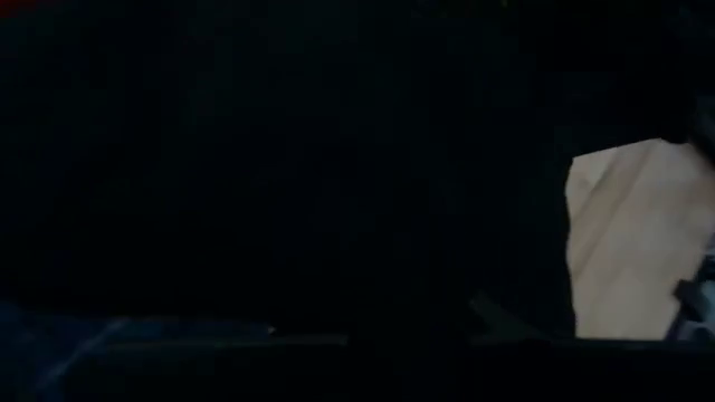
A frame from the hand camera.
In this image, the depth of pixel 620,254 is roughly 459 mm.
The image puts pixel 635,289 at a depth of 460 mm.
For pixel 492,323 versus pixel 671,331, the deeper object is pixel 671,331.
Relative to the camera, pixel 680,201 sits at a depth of 501 mm.
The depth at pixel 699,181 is 517 mm.
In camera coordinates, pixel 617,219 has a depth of 464 mm.
